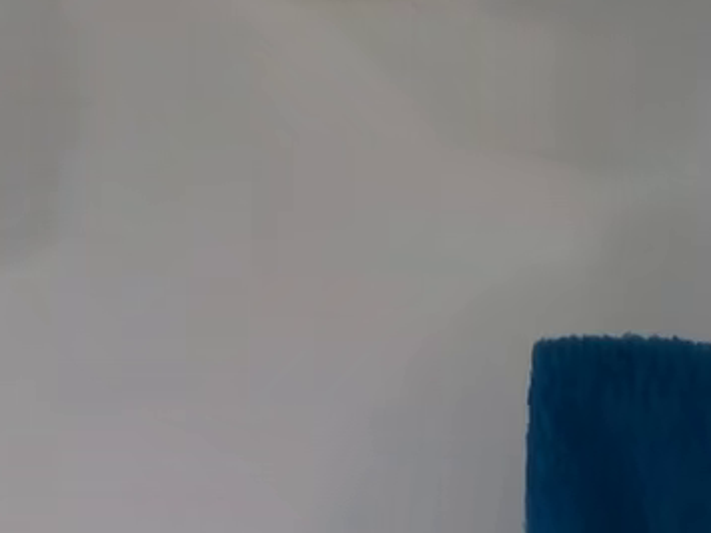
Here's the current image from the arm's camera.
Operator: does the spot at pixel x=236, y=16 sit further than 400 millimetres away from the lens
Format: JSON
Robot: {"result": false}
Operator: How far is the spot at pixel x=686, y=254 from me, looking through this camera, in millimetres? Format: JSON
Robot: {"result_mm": 261}
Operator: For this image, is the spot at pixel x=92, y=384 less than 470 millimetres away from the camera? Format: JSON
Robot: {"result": true}
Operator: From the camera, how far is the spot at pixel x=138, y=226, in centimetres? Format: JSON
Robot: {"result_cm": 28.1}
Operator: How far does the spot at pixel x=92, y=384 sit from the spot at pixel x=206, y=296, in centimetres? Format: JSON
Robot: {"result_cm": 3.2}
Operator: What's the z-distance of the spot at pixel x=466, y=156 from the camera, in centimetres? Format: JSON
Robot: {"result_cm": 26.9}
